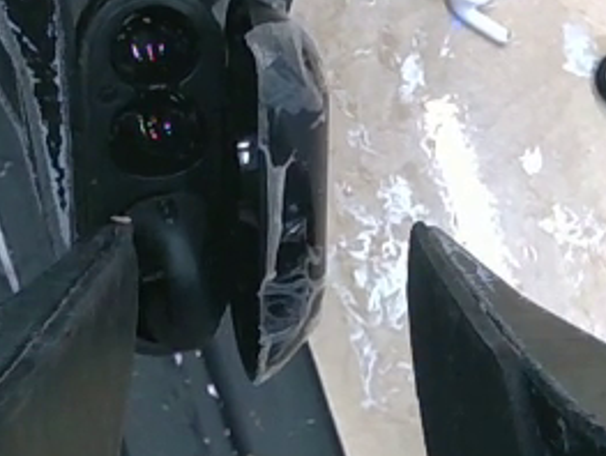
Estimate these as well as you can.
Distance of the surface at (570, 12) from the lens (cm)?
36.1 cm
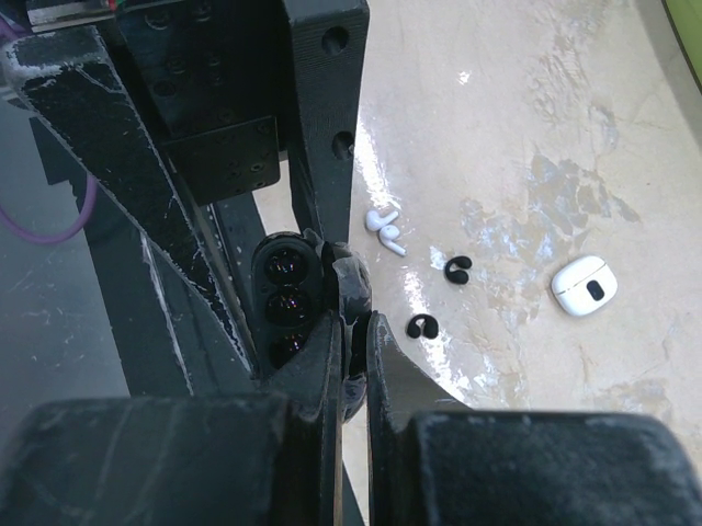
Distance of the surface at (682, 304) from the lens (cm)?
39.9 cm
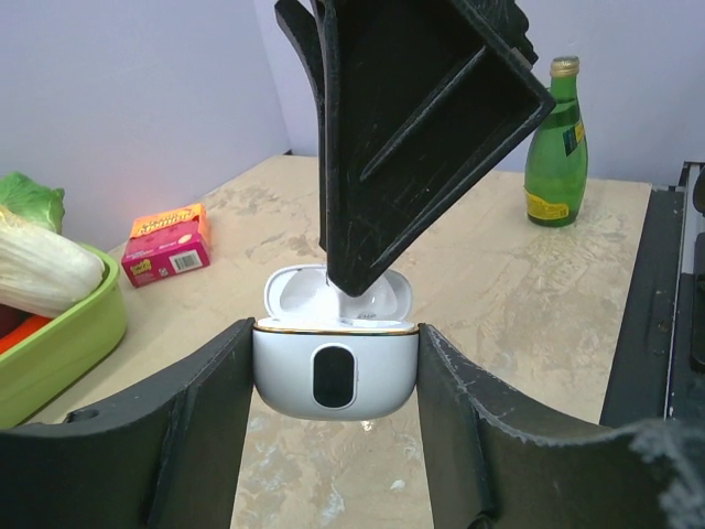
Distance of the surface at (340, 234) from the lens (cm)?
12.9 cm
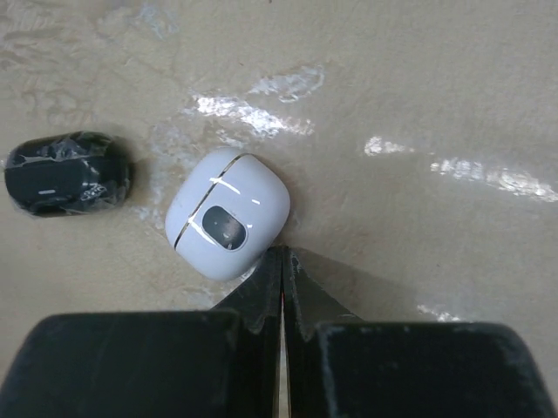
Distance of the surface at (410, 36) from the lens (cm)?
13.0 cm
